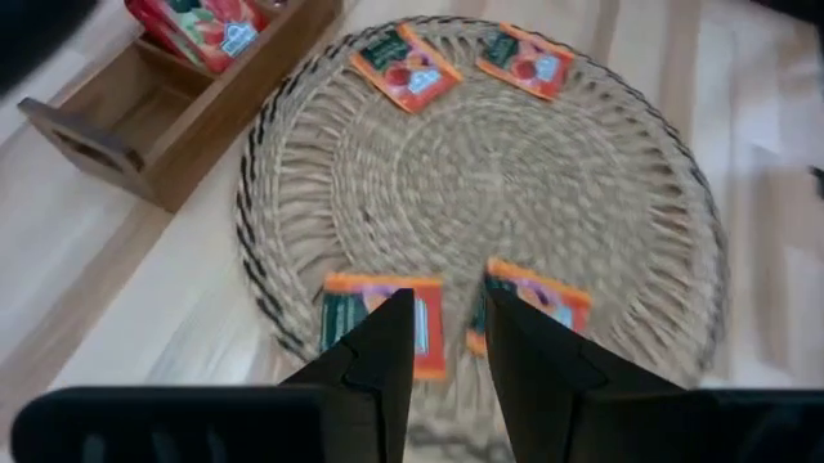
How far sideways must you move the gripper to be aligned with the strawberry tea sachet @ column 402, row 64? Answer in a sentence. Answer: Taken left-right from the claw, the strawberry tea sachet @ column 402, row 64 is located 2.1 cm to the left.
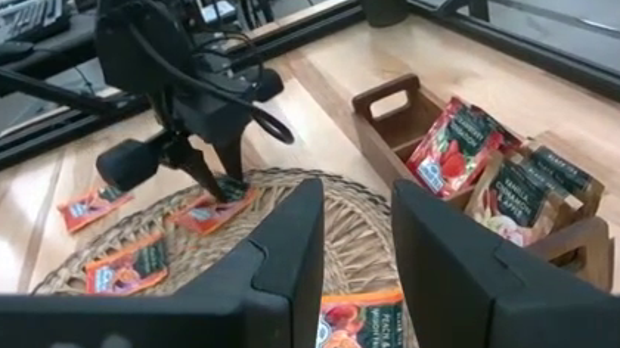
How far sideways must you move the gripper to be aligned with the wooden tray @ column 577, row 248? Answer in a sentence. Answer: Taken left-right from the claw, the wooden tray @ column 577, row 248 is located 14.0 cm to the right.
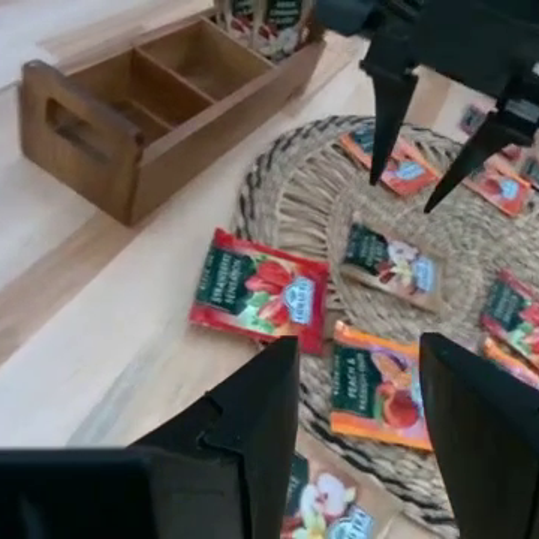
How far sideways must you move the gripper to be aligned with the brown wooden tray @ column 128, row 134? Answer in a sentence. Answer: Taken left-right from the claw, the brown wooden tray @ column 128, row 134 is located 10.3 cm to the left.
